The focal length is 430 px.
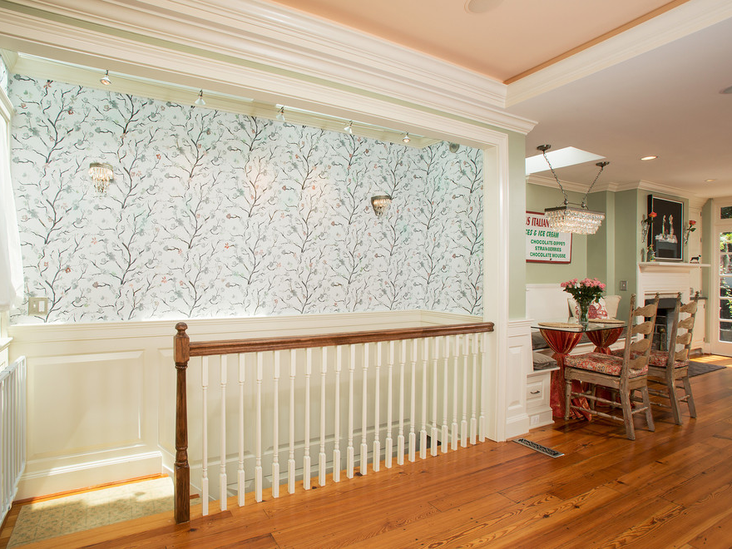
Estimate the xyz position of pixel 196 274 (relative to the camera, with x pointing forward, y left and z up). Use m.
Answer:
(3.26, 1.31, 0.00)

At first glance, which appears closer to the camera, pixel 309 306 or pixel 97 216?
pixel 97 216

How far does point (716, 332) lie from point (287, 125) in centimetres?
742

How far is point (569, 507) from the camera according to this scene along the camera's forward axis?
2.38 meters

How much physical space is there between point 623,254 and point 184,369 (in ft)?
19.6

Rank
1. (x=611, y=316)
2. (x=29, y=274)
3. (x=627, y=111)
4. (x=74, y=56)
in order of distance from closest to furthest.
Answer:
(x=74, y=56) → (x=29, y=274) → (x=627, y=111) → (x=611, y=316)

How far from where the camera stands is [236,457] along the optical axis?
333 cm

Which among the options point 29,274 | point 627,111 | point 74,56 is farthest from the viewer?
point 627,111

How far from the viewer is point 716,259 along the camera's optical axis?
6940 millimetres

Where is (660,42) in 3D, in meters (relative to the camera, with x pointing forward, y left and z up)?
(2.30, -1.56, 1.24)

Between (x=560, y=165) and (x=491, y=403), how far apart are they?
3.13 m

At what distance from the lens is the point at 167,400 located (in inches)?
122

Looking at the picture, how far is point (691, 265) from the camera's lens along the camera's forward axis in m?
6.48

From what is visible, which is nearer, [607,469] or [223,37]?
[223,37]

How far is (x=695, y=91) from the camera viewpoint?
2.87m

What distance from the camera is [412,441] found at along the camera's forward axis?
2880mm

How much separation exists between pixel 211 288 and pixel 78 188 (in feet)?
3.69

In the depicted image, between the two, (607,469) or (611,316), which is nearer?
(607,469)

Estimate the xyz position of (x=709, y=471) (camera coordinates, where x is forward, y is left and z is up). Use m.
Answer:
(2.86, -2.26, -1.30)

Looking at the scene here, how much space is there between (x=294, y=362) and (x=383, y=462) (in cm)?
143

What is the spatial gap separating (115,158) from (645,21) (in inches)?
134

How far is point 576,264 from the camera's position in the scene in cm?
587

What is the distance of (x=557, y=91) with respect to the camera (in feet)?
9.47
